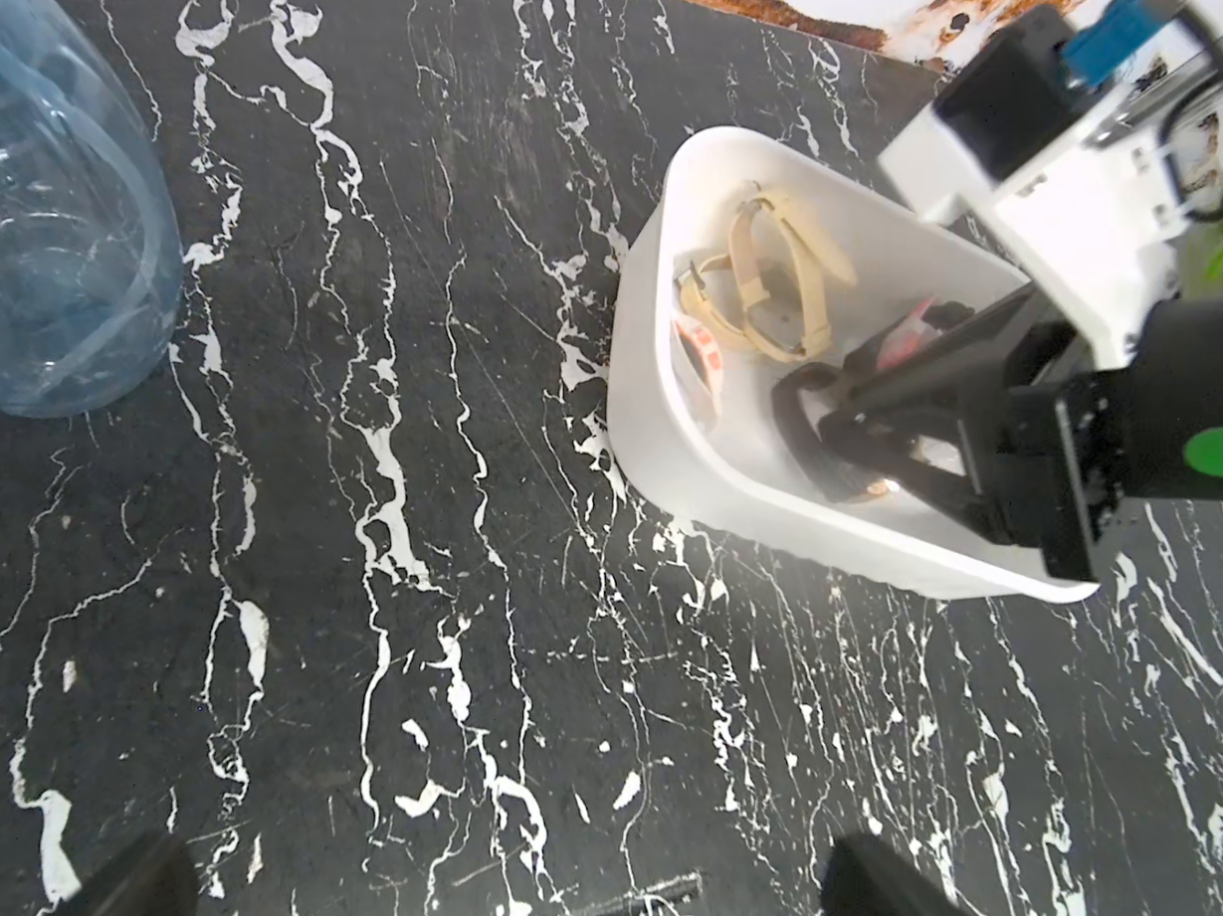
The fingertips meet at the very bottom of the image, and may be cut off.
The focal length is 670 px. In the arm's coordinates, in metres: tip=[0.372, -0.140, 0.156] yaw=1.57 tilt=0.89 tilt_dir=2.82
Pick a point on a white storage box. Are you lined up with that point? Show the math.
White storage box: pixel (722, 477)
Where the gripper would land if it went straight down: (360, 805)
Error right in the image ≈ 0.110 m
Error up in the image ≈ 0.100 m
Image right, in the arm's axes = (cos(yaw), sin(yaw)) = (cos(1.57), sin(1.57)) = (0.001, 1.000)
Image up, in the arm's axes = (-sin(yaw), cos(yaw)) = (-1.000, 0.001)
Move = error right × image right + error up × image up = 0.110 × (0.001, 1.000) + 0.100 × (-1.000, 0.001) = (-0.100, 0.110) m
Target = tip + move = (0.372, -0.140) + (-0.100, 0.110) = (0.272, -0.030) m
Length of the move = √((-0.100)² + 0.110²) = 0.149 m
Lined up (within 0.02 m)? 0.149 ≥ 0.02, so no
